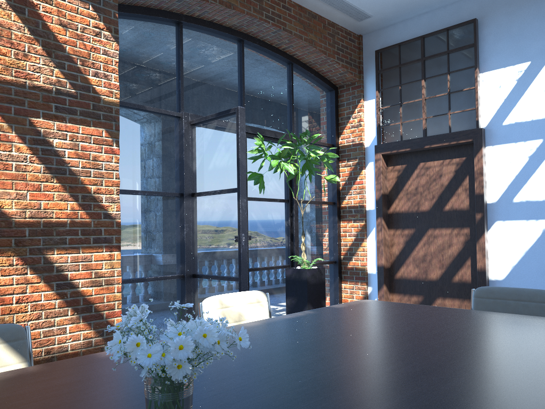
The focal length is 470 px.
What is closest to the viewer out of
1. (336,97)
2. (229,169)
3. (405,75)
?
(229,169)

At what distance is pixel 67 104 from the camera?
357 cm

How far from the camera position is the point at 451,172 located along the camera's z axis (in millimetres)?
5720

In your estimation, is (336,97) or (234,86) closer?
(234,86)

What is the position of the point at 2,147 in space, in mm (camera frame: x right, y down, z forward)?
(-1854, -519, 3243)

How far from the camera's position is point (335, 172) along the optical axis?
6.69 m

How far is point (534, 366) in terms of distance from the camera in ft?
5.32

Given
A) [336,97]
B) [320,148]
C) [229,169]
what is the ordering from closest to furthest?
[229,169] → [320,148] → [336,97]

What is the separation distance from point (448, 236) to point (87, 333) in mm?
4202

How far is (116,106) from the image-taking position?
3.85 m

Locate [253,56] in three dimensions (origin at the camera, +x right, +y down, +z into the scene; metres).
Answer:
(-0.23, -2.00, 5.66)

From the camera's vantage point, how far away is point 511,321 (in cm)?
240

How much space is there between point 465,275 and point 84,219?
14.0 ft

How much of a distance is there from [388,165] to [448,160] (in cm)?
82

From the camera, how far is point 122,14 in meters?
4.39

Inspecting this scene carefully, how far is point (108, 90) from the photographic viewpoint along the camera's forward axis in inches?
150

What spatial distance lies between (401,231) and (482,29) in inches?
101

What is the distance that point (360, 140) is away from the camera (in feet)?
21.3

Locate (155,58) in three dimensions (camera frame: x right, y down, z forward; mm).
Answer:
(-1162, -1635, 4691)

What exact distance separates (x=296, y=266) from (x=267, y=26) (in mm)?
2868

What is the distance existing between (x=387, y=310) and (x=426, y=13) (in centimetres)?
457

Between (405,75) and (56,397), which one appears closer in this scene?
(56,397)

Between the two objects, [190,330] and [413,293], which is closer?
[190,330]
